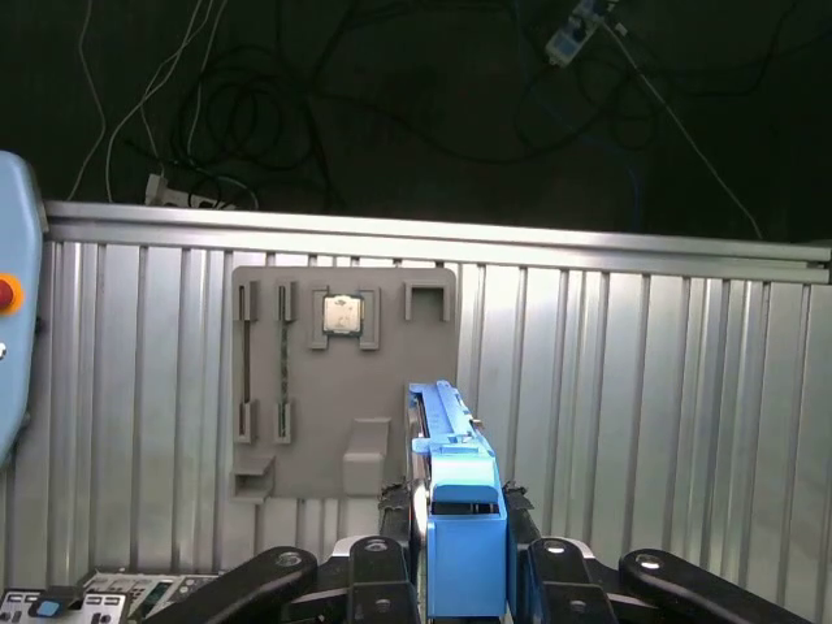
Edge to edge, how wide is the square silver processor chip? Approximately 3.4 cm.
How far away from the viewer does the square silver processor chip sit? Approximately 46.4 cm.
